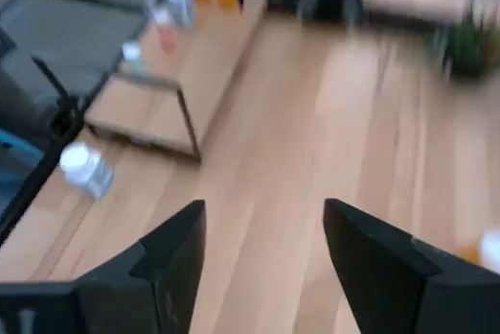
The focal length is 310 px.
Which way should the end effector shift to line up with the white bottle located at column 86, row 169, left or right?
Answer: left
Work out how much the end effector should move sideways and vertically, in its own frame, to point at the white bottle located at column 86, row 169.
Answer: left: 22.1 centimetres; down: 10.6 centimetres
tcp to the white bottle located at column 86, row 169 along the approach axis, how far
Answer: approx. 29.3 centimetres
